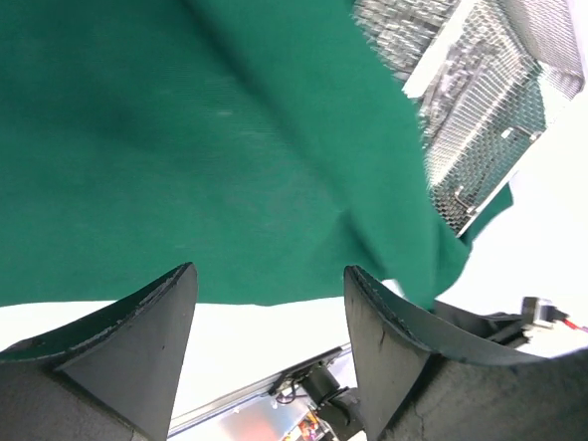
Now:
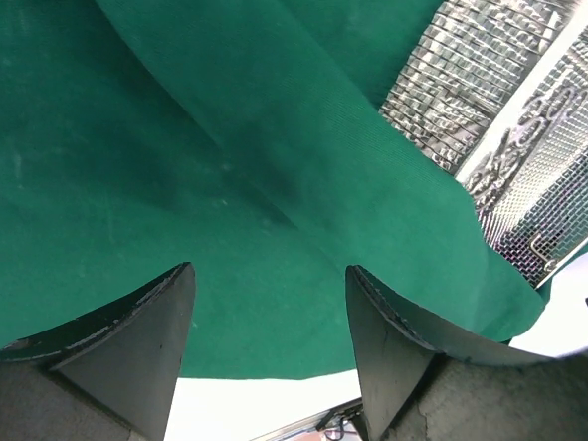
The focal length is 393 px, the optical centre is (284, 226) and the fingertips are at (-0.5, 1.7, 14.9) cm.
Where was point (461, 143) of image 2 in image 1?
[402, 64]
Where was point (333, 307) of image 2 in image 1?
[308, 225]
